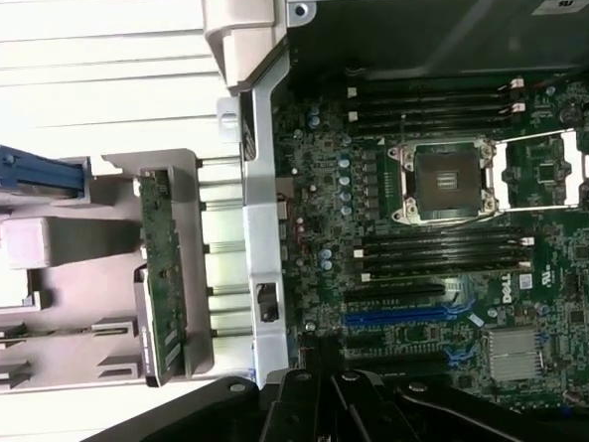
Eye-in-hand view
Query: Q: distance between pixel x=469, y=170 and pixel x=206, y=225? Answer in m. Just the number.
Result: 0.242
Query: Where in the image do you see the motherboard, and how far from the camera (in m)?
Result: x=556, y=257, 0.347 meters
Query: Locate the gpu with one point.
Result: x=164, y=277
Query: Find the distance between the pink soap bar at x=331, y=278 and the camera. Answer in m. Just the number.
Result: not visible
